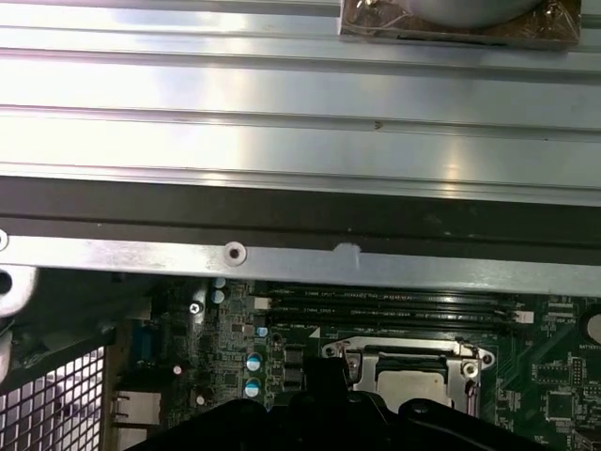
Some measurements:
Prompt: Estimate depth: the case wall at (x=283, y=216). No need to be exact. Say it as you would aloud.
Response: Three inches.

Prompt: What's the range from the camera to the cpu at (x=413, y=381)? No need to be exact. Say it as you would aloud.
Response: Eight inches.

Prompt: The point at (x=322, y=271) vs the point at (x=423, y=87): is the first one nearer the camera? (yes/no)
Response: Yes.

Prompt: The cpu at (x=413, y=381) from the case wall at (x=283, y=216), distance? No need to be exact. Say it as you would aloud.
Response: Seven inches.

